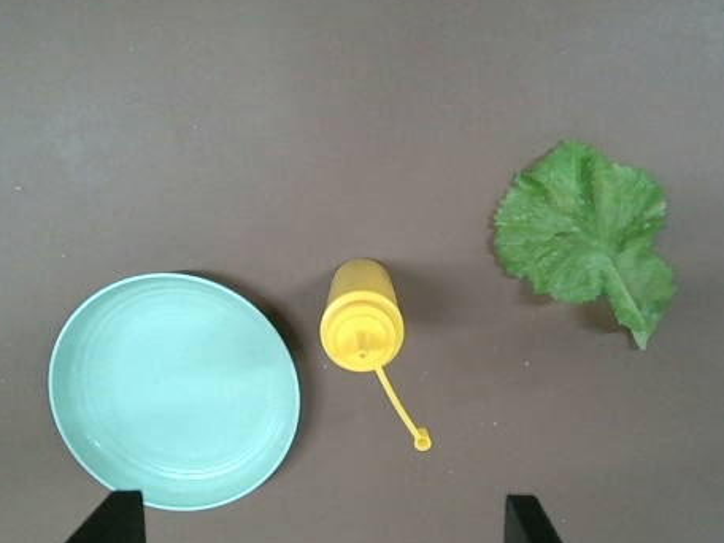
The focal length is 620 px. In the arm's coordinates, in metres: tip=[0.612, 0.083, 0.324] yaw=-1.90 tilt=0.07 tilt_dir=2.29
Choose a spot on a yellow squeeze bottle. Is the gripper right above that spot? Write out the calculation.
Yellow squeeze bottle: at (361, 321)
Spot straight below the gripper: (358, 338)
Gap right in the image ≈ 0.001 m
Gap up in the image ≈ 0.009 m
Image right, in the arm's axes = (cos(yaw), sin(yaw)) = (cos(-1.90), sin(-1.90)) = (-0.323, -0.946)
Image up, in the arm's axes = (-sin(yaw), cos(yaw)) = (0.946, -0.323)
Move = gap right × image right + gap up × image up = 0.001 × (-0.323, -0.946) + 0.009 × (0.946, -0.323) = (0.008, -0.004) m
New position = tip + move = (0.612, 0.083) + (0.008, -0.004) = (0.620, 0.079) m
Length of the move = √(0.008² + (-0.004)²) = 0.009 m
Lined up (within 0.02 m)? 0.009 < 0.02, so yes
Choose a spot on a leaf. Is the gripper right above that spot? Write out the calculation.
Leaf: at (580, 218)
Spot straight below the gripper: (358, 338)
Gap right in the image ≈ 0.161 m
Gap up in the image ≈ 0.055 m
Image right, in the arm's axes = (cos(yaw), sin(yaw)) = (cos(-1.90), sin(-1.90)) = (-0.323, -0.946)
Image up, in the arm's axes = (-sin(yaw), cos(yaw)) = (0.946, -0.323)
Move = gap right × image right + gap up × image up = 0.161 × (-0.323, -0.946) + 0.055 × (0.946, -0.323) = (0.000, -0.170) m
New position = tip + move = (0.612, 0.083) + (0.000, -0.170) = (0.612, -0.087) m
Length of the move = √(0.000² + (-0.170)²) = 0.170 m
Lined up (within 0.02 m)? 0.170 ≥ 0.02, so no
